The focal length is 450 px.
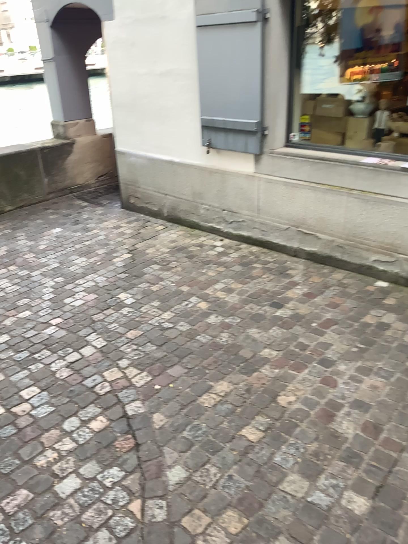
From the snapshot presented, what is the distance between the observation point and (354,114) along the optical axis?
3.74 metres

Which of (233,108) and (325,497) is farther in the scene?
(233,108)

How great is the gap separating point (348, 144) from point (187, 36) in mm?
1671

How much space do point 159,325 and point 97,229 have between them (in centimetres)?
219

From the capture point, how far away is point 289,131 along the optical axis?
156 inches

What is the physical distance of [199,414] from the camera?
2193 millimetres

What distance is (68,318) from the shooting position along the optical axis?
3.17m

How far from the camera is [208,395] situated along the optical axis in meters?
2.32

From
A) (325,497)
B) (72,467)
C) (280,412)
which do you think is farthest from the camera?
(280,412)

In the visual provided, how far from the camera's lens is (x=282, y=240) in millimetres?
3918

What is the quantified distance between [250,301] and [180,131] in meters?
1.99

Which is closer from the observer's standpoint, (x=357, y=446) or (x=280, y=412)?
(x=357, y=446)

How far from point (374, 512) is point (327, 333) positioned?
125cm

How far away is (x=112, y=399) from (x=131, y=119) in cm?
335

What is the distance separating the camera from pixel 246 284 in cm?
347

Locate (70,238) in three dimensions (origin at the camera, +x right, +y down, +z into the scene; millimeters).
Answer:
(-1375, -290, 4672)

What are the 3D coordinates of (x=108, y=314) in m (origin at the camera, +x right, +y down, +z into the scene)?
(-0.67, 0.34, 3.20)

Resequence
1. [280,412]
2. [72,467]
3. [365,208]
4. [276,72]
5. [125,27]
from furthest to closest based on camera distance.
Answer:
[125,27], [276,72], [365,208], [280,412], [72,467]

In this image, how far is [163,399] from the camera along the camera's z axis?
231 cm

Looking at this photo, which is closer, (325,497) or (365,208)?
(325,497)

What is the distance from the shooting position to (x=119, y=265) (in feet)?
13.1

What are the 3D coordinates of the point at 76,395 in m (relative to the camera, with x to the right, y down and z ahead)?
(-0.67, 0.68, 2.39)

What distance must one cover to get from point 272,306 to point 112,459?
157 cm
